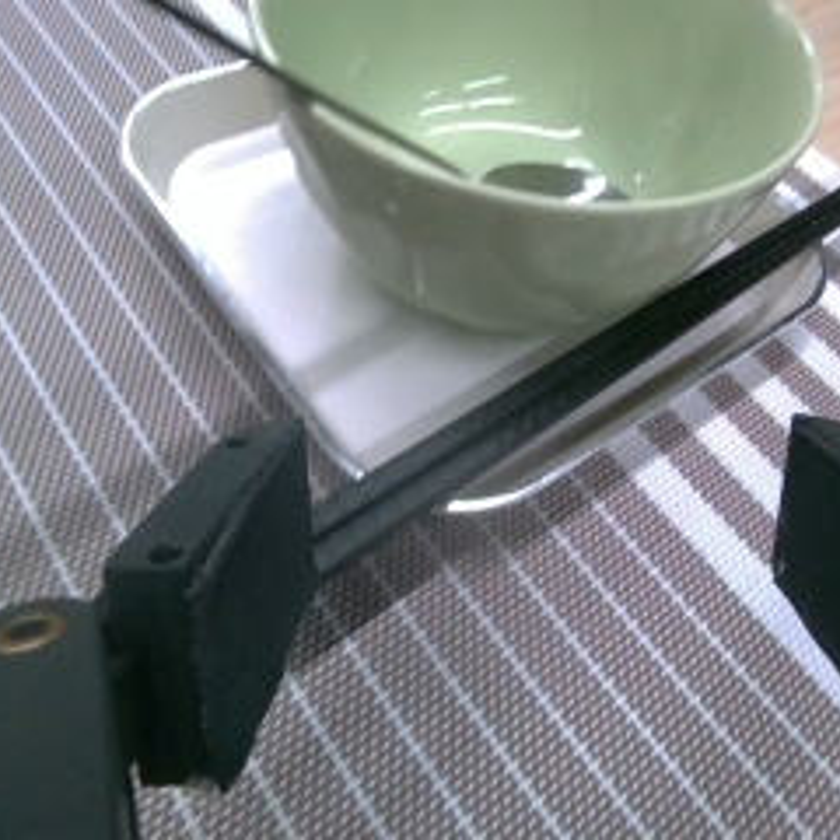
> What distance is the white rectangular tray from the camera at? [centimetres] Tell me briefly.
18.6 centimeters, roughly.
